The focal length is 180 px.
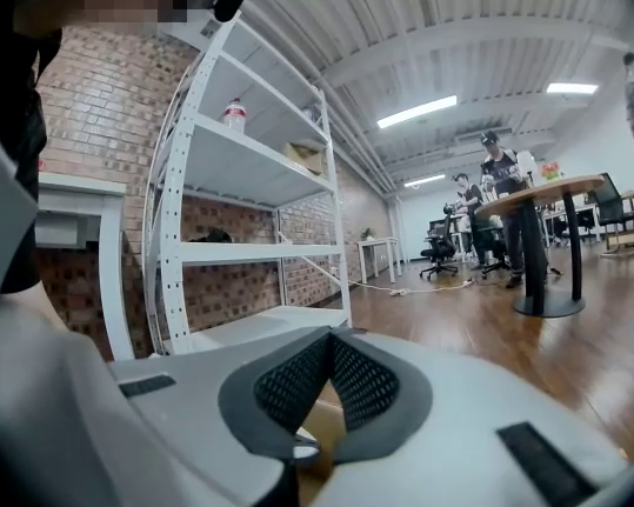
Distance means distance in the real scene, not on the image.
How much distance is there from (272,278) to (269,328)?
1.830ft

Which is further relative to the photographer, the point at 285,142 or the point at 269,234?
the point at 269,234

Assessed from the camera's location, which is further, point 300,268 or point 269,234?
point 300,268

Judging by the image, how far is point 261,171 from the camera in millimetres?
799

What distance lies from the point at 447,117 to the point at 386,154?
1.764 m

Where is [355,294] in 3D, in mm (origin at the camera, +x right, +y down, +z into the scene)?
(519, 562, 2351)

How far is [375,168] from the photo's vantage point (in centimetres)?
366.4

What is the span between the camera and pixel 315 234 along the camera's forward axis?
2045 millimetres

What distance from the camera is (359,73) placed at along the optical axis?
1.484m

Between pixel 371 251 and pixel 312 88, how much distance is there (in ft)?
10.087

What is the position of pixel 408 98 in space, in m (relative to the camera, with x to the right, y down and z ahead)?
(1.484, -2.531, 2.060)

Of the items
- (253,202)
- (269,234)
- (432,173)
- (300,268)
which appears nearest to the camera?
(253,202)

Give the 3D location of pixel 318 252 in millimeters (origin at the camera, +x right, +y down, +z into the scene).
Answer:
(6, -6, 904)

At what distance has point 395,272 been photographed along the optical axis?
3.840 m

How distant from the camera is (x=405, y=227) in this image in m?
5.190

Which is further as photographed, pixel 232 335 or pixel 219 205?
pixel 219 205

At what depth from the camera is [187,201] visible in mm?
934

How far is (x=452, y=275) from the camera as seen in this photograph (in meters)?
2.314

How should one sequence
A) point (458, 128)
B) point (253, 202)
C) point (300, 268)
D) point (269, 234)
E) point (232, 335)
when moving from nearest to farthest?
point (232, 335)
point (253, 202)
point (269, 234)
point (300, 268)
point (458, 128)

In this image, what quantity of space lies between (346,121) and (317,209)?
186.5cm

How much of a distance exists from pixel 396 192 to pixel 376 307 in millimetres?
4747

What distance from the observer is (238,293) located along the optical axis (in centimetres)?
117.2

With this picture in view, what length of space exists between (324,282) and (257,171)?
1520mm
